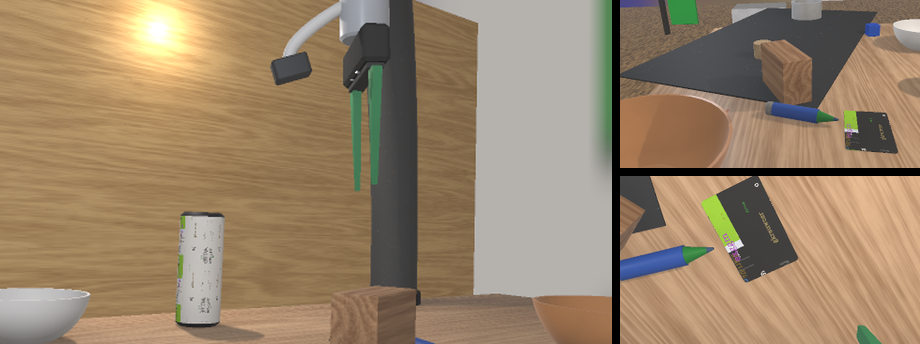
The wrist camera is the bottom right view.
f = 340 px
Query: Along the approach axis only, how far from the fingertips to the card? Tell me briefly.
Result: About 16.5 centimetres.
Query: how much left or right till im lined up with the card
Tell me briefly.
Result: Probably 1.2 centimetres to the right.
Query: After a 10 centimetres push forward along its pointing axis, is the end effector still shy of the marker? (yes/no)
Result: yes
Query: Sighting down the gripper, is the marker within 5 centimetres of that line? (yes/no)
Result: no
